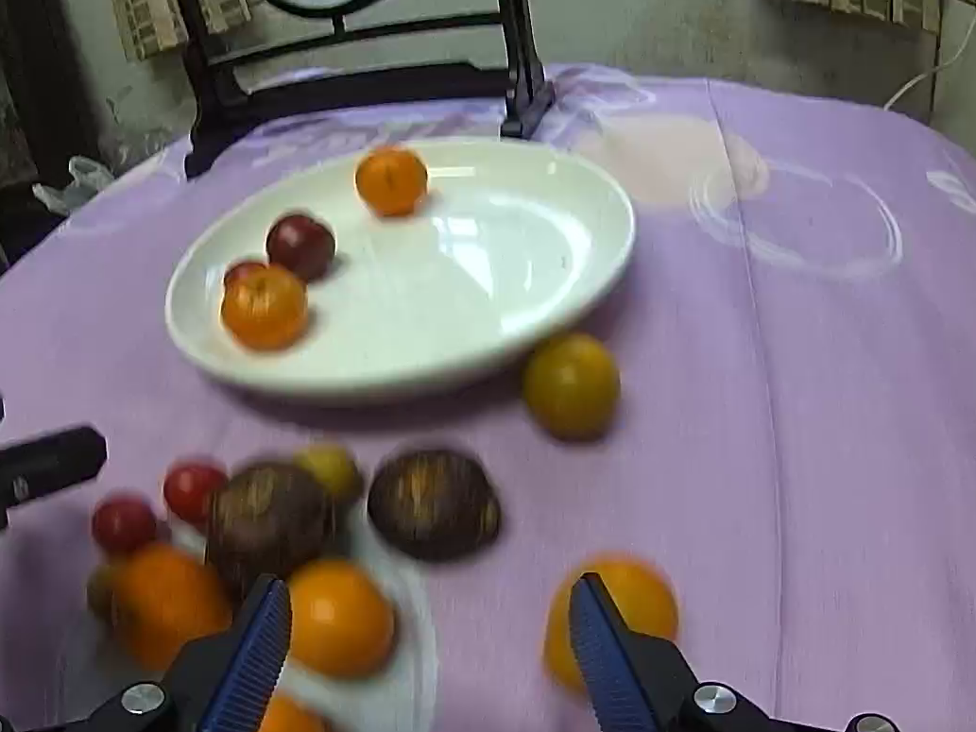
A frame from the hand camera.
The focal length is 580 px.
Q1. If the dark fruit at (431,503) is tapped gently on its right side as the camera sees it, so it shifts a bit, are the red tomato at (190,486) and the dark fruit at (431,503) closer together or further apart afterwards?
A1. Closer together.

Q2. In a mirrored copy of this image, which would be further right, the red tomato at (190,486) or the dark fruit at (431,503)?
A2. The red tomato.

